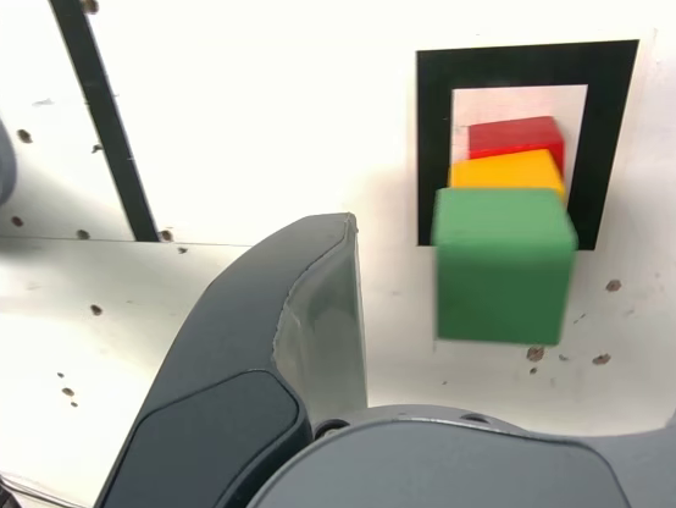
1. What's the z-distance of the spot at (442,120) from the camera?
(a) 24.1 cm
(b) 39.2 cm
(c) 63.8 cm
a
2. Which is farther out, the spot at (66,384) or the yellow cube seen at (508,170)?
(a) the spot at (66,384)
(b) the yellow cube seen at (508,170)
a
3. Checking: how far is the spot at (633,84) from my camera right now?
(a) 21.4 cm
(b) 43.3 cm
a
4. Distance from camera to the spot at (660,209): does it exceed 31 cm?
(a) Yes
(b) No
b
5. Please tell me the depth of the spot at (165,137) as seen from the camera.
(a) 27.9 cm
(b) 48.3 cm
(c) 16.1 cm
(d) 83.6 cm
a
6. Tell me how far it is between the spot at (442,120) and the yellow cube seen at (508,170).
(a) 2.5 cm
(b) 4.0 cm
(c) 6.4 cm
c
